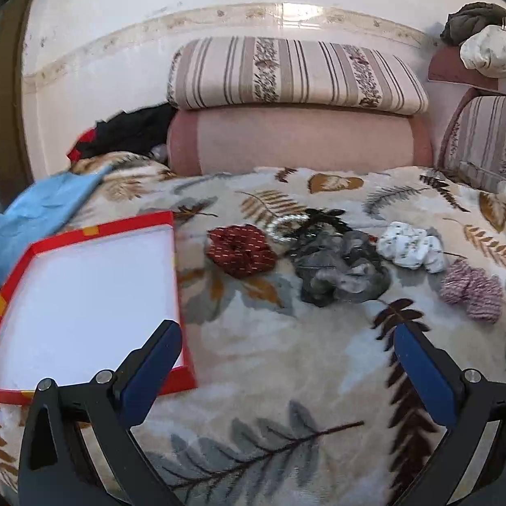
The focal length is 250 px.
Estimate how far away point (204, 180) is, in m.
0.525
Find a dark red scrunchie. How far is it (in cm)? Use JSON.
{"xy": [240, 249], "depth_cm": 26.3}
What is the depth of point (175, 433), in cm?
11.7
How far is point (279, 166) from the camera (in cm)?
63.3
